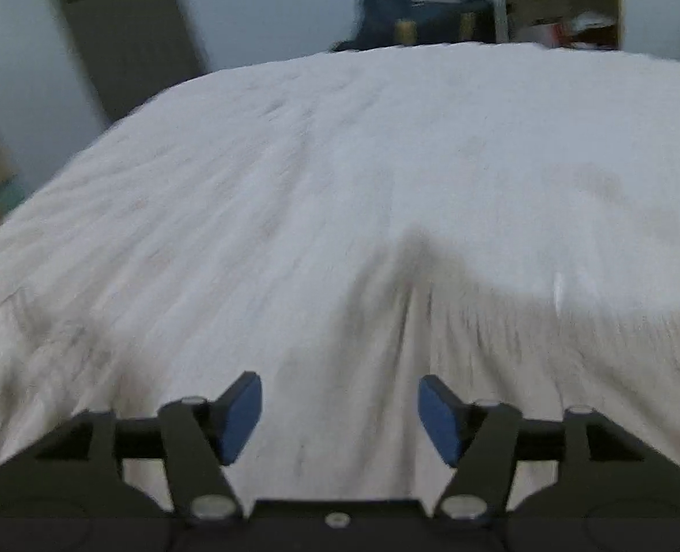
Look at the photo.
> How far away does pixel x=225, y=87 sit from the point where this was shot? Use centimetres.
77.8
> Which is further off, pixel x=394, y=445 or pixel x=90, y=237?
pixel x=90, y=237
> distance camera pixel x=551, y=287
Use centimetres.
28.5
> Give me the depth of pixel x=377, y=143. Use centimetres.
47.7
> Which has the larger distance to the camera, pixel x=18, y=531 or pixel x=91, y=131?
pixel x=91, y=131
